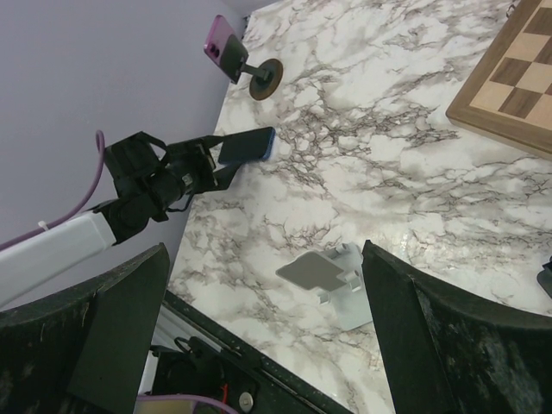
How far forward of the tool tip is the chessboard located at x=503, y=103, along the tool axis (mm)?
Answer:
252 millimeters more.
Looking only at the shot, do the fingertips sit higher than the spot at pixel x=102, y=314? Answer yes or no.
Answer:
Yes.
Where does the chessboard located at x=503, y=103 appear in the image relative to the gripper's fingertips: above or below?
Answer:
The chessboard located at x=503, y=103 appears above the gripper's fingertips in the image.
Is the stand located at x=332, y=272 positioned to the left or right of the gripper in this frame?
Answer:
I'm going with right.
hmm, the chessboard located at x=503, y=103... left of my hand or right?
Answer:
I'm going with right.
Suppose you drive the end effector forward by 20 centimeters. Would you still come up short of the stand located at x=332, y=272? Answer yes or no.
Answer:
No.
